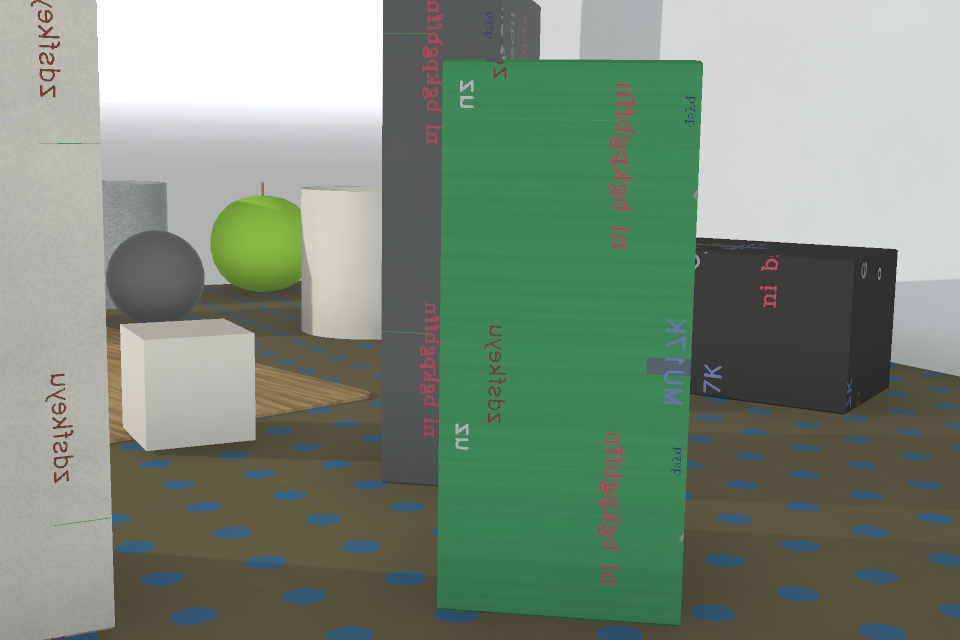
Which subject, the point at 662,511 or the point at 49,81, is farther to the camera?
the point at 662,511

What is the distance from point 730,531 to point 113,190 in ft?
1.943

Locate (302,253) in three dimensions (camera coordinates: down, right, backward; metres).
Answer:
(-0.042, -0.111, -0.768)

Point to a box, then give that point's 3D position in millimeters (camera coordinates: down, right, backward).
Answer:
(566,335), at (4, 21, -304)

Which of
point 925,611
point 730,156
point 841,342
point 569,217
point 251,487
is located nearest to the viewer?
point 569,217

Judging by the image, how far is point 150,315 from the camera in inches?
29.85

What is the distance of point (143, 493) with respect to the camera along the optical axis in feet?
1.377

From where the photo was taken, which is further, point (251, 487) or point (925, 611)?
point (251, 487)

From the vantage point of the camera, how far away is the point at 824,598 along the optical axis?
33.2cm

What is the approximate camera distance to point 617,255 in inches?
11.78

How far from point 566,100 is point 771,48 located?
1.678ft

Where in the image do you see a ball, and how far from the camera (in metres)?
[155, 277], 0.747 metres

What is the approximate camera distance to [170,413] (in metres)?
0.472

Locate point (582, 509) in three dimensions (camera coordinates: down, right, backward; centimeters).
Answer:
(4.8, 2.6, -31.0)

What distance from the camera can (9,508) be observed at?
0.942ft

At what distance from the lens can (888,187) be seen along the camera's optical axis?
692mm

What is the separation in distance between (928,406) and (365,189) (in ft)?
1.286

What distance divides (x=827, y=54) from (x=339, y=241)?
31.1cm

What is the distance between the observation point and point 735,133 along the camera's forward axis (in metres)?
0.800
